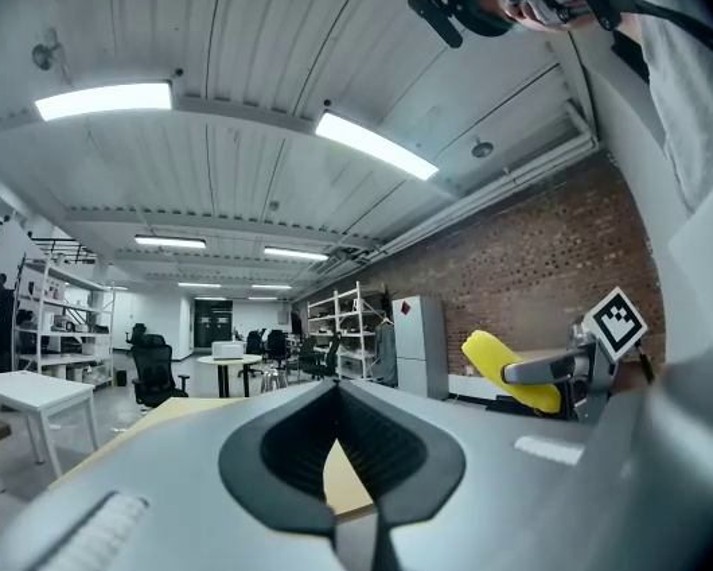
Between point (x=480, y=292) and point (x=312, y=362), the one that comes first in depth is point (x=480, y=292).
The vector from point (x=467, y=299) to point (x=480, y=292) has a length of 0.22 meters.
Measured in 3D, the distance from point (x=276, y=201) to point (x=415, y=132) is 1.91 meters.
Measured point to point, point (x=342, y=135) and point (x=432, y=393) are 3.06 meters apart.
